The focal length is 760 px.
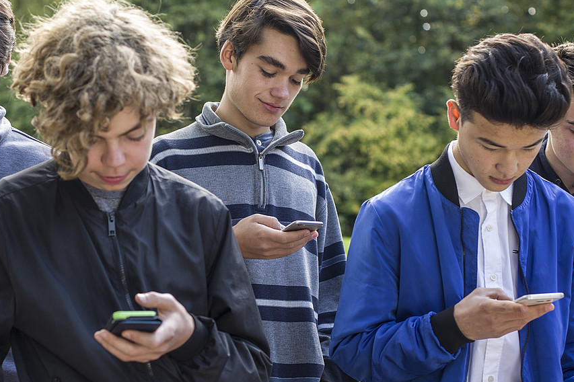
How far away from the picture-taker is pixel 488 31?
46.1 ft

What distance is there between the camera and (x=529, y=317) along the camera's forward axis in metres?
1.86

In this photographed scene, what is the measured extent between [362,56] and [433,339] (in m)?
14.9

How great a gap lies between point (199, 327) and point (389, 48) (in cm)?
1589

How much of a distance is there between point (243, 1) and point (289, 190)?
668mm

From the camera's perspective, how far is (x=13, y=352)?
1.68 m

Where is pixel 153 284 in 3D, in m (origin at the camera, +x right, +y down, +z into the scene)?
(-0.30, 0.21, 1.69)

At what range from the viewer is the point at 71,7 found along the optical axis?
5.67ft

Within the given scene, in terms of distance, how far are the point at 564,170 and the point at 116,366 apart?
172 centimetres

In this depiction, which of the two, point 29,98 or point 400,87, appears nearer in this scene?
point 29,98

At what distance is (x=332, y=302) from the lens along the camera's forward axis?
2652 millimetres

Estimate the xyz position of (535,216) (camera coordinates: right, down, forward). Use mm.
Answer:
(698, 73, 2189)

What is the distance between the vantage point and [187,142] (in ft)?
8.23

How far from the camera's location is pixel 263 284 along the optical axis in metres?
2.41

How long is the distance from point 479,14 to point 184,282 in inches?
615

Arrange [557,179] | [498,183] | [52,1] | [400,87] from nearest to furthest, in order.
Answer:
[498,183], [557,179], [52,1], [400,87]

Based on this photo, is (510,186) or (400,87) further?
(400,87)

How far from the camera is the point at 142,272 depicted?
1.68 meters

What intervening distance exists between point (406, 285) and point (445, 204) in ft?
0.82

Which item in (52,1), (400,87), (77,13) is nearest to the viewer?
(77,13)

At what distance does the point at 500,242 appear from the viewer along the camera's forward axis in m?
2.18

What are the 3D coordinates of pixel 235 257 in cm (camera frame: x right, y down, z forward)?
(-12, 16, 181)

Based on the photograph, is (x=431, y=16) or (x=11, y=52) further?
(x=431, y=16)
